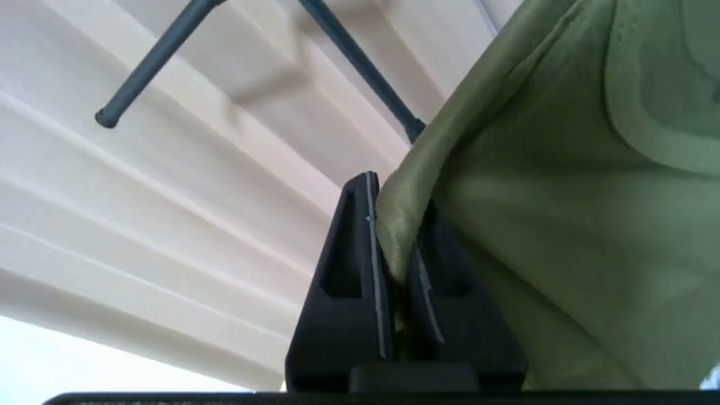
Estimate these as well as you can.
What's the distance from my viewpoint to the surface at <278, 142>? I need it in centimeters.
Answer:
73.8
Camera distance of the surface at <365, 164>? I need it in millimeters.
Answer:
813
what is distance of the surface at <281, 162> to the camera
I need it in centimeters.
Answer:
77.3
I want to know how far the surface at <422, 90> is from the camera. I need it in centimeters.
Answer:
67.8
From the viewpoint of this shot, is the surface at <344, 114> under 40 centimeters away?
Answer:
no
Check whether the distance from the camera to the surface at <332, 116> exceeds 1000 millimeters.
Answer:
no
